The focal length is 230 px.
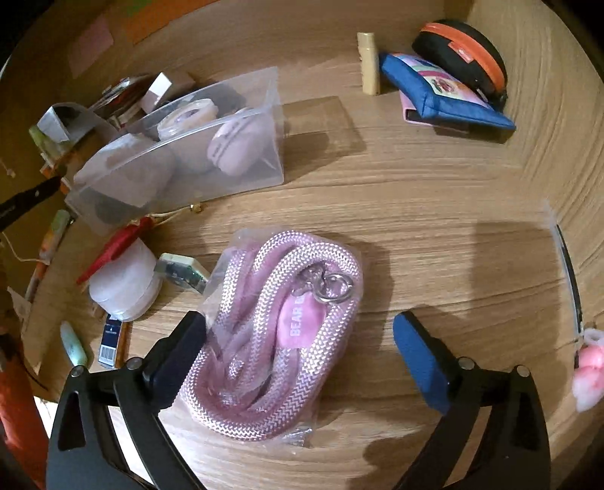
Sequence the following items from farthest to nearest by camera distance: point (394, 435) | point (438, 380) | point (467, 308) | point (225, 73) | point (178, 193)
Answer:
point (225, 73) → point (178, 193) → point (467, 308) → point (394, 435) → point (438, 380)

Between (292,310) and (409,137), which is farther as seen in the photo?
(409,137)

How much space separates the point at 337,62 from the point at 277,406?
0.414m

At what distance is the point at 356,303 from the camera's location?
0.105m

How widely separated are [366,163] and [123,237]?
20.7 centimetres

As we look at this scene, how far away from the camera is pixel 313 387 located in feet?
0.281

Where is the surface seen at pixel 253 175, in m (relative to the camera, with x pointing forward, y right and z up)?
(0.183, -0.037, 0.063)

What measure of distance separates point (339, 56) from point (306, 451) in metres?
0.445

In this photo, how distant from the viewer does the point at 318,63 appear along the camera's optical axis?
0.278 metres

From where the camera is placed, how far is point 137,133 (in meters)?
0.263

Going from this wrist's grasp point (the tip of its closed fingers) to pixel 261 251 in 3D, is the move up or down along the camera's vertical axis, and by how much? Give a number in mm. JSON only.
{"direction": "up", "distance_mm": 36}

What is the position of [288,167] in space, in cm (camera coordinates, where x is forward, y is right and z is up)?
(20.6, -0.9, 7.8)

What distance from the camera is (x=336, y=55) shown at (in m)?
0.263

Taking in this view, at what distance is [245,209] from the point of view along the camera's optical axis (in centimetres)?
18.6

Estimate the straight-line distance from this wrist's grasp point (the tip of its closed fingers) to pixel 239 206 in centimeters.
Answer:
10.8

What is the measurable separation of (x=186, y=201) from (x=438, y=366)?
0.735 ft

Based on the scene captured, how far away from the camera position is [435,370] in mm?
63

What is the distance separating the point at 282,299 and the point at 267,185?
0.116m

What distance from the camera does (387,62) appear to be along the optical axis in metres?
0.222

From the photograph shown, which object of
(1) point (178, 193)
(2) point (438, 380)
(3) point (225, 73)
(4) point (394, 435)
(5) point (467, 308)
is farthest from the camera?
(3) point (225, 73)

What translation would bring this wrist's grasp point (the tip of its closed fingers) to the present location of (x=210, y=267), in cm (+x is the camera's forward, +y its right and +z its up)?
(3.1, -6.4, 2.5)

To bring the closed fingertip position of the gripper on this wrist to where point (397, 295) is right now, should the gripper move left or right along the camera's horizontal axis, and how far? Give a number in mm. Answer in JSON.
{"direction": "right", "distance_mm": 55}

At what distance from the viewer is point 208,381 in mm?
91

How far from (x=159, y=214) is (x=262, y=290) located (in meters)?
0.160

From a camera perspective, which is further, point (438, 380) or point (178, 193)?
point (178, 193)

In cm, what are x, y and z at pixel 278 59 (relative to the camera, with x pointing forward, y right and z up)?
(27.4, -3.1, 30.1)

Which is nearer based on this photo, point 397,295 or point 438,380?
point 438,380
